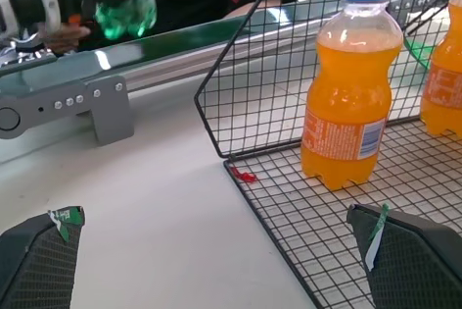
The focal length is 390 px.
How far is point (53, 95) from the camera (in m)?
0.365
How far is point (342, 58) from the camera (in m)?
0.265
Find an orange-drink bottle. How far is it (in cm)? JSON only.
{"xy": [358, 43], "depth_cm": 25.7}
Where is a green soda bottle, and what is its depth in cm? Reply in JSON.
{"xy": [134, 16], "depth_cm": 36.7}
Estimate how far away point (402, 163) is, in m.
0.344
